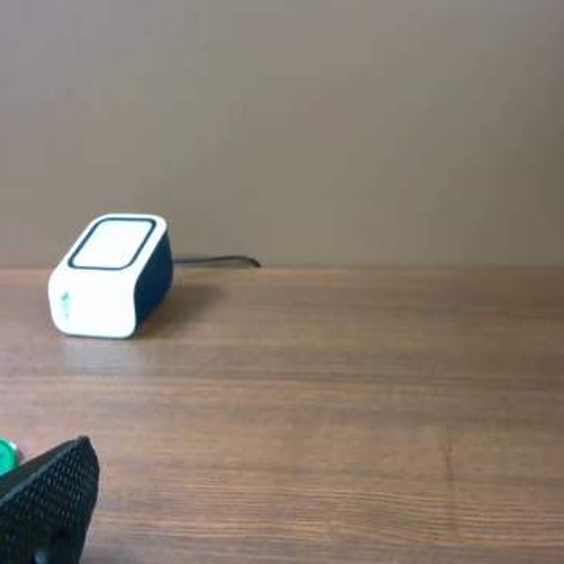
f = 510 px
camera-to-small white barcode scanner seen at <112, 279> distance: 0.478 metres.
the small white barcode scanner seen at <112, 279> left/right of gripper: Left.
